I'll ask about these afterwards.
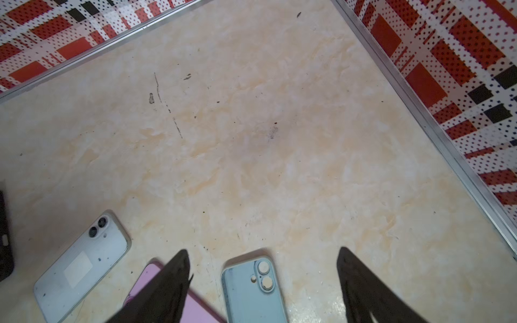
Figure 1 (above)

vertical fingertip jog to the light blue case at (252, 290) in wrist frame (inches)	down: 6.5
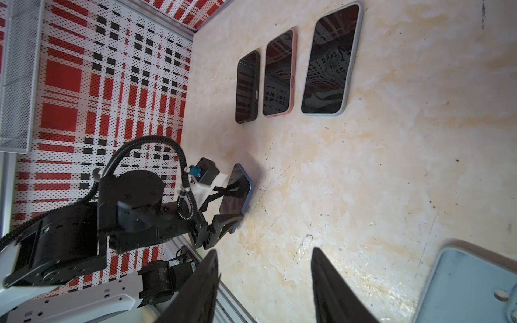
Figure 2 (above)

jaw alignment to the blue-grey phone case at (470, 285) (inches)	right: 7.7 and down: 3.4
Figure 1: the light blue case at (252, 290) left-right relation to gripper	left
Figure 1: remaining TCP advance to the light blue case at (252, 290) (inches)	3.0
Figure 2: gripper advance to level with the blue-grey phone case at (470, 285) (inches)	1.4
